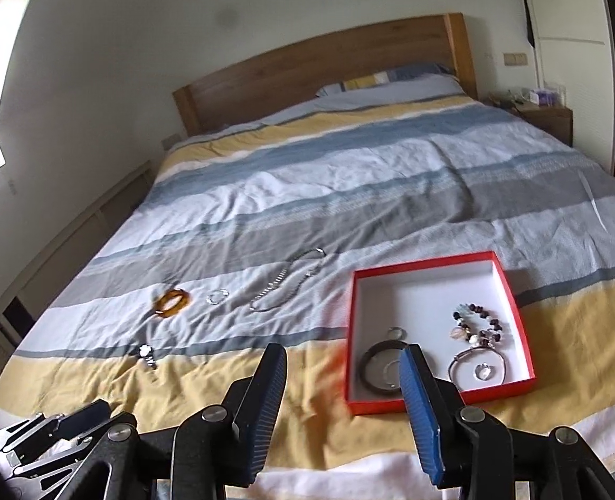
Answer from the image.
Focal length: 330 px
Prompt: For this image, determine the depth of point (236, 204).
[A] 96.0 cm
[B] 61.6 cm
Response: [A]

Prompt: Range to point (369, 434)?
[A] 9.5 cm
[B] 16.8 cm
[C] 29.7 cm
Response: [C]

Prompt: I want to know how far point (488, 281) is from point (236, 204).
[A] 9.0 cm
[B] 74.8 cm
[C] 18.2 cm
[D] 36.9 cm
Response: [B]

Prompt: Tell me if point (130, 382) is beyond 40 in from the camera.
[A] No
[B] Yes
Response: [A]

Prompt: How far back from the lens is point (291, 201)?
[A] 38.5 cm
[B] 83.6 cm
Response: [B]

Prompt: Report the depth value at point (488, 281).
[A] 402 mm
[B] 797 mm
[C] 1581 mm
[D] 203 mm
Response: [A]

